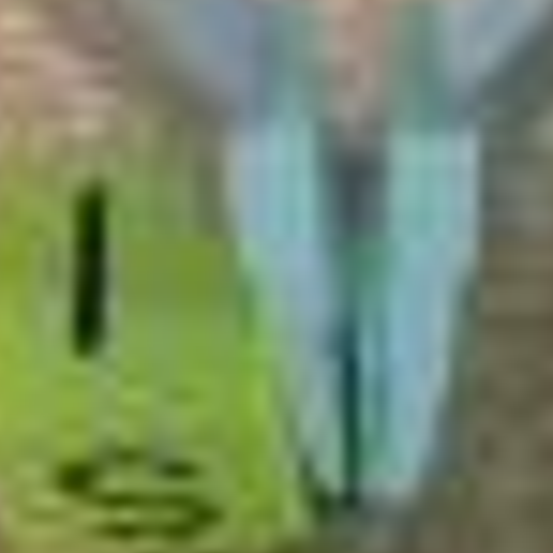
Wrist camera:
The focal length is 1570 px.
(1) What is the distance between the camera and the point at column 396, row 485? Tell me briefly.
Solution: Along the camera's viewing axis, the point at column 396, row 485 is 24.8 cm out.
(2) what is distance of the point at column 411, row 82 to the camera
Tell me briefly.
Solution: The distance between the lens and the point at column 411, row 82 is 20.3 cm.
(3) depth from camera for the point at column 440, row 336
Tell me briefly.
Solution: In camera coordinates, the point at column 440, row 336 has a depth of 22.6 cm.
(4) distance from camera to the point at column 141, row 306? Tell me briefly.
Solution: The distance from the camera to the point at column 141, row 306 is 23.7 cm.
